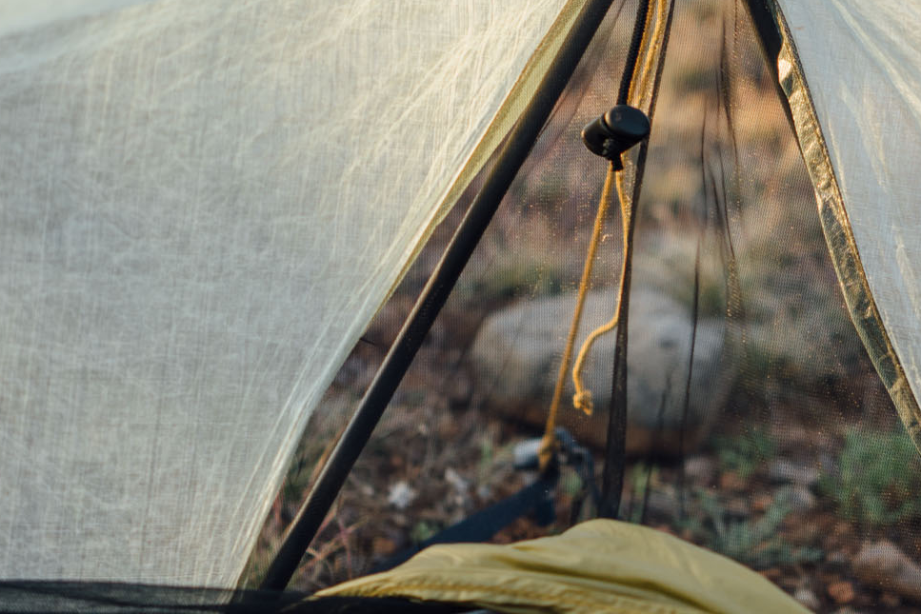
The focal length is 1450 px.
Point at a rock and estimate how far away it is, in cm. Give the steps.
Pixel: (651, 368)
Edge pixels: (469, 351), (726, 383)
Apparent size = √((726 − 469)² + (383 − 351)²) = 259 px
Actual size ≈ 14.7 cm
Distance = focal length × actual size / apparent size = 1450 × 14.7 / 259 = 82.3 cm
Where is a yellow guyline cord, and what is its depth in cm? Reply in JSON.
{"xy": [619, 187], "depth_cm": 70.3}
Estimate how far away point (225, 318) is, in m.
0.585
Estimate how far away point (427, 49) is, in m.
0.612
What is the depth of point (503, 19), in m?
0.617
